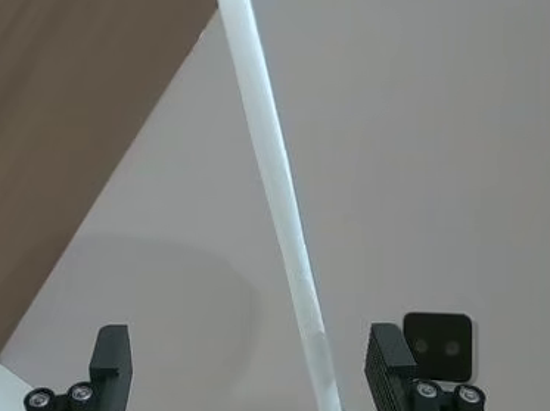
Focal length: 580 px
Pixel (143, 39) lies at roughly 58.9 cm from the camera.
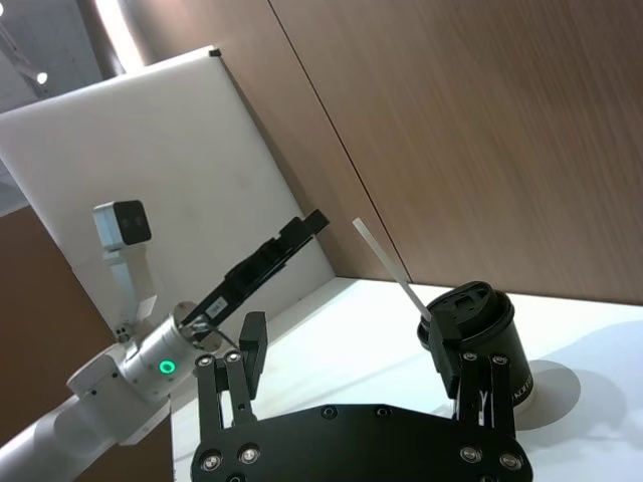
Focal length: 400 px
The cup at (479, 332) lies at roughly 32.8 cm from the camera.
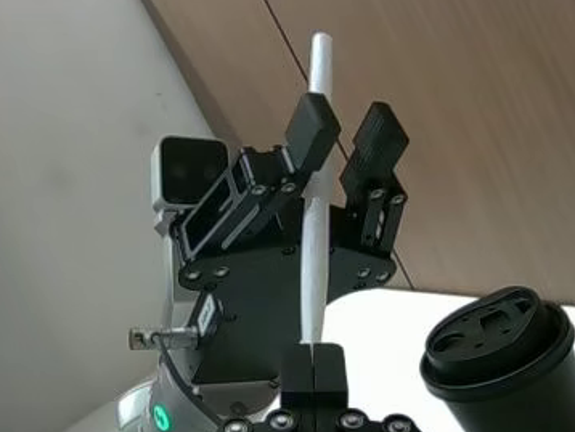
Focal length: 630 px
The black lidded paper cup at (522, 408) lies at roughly 33.4 cm from the camera.
